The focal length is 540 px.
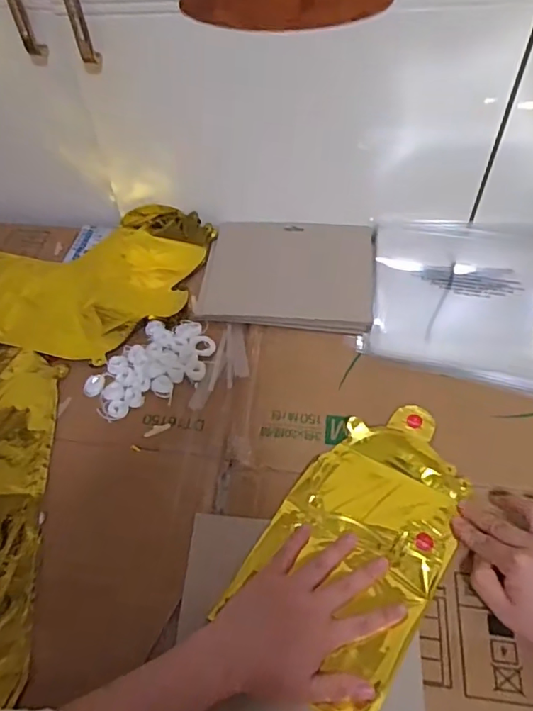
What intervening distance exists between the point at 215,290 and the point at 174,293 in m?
0.050

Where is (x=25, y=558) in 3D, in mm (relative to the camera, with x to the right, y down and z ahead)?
(-215, 180, 474)

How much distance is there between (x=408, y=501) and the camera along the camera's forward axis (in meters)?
0.496

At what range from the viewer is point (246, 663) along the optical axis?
0.393m

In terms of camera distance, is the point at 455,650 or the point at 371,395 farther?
the point at 371,395

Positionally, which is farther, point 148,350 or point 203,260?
point 203,260

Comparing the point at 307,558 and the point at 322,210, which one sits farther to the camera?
the point at 322,210

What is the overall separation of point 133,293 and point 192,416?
0.612 feet

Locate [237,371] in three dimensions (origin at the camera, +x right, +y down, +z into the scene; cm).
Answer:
(-3.2, 1.8, 58.6)

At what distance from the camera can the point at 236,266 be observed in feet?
2.200

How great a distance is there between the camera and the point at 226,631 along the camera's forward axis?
1.354ft

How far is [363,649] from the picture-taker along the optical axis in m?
0.426

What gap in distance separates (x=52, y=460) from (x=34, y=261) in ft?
0.996

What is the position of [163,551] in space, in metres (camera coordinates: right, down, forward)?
(-0.091, 0.172, 0.472)

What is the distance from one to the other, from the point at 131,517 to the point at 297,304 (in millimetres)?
300

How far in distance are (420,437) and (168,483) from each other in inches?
9.71

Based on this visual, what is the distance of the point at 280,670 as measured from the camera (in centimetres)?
39.8

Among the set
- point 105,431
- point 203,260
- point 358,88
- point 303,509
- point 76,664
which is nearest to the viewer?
point 76,664

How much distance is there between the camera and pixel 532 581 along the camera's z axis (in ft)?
1.338

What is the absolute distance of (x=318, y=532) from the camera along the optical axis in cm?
48.3

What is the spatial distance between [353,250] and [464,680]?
46.0cm

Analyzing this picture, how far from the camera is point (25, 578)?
0.465 meters

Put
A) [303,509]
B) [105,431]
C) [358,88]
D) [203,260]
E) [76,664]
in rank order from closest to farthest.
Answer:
[76,664]
[303,509]
[105,431]
[358,88]
[203,260]
